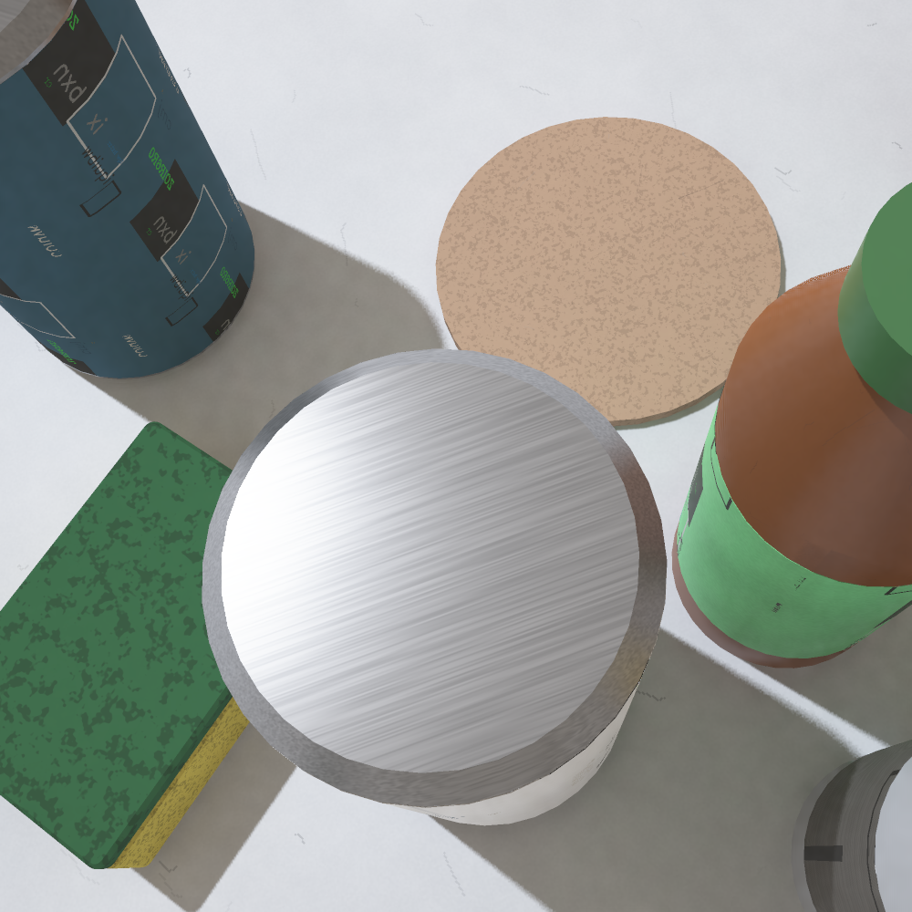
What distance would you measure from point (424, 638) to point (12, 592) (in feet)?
0.578

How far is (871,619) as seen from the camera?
0.690 ft

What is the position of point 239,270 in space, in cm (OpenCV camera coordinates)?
(-5.7, -4.9, 29.6)

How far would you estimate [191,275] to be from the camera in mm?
274

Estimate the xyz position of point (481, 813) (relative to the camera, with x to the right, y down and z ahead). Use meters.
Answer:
(0.004, 0.057, 0.180)

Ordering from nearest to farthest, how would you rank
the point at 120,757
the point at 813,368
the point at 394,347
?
the point at 813,368, the point at 120,757, the point at 394,347

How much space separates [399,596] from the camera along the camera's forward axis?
0.153 meters

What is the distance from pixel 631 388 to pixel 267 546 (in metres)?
0.150

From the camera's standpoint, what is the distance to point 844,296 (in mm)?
146

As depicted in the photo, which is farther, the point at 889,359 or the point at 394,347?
the point at 394,347

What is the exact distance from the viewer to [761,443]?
0.171 meters

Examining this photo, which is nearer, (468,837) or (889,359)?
(889,359)

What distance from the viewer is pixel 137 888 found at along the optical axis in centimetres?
26.1

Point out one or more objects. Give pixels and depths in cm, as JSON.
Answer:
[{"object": "sponge", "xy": [118, 662], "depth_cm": 24.9}]

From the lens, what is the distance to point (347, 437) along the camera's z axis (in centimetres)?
16.2

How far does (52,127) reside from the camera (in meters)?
0.210

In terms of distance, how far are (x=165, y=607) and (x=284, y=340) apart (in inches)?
3.39

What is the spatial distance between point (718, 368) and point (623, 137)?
0.074m
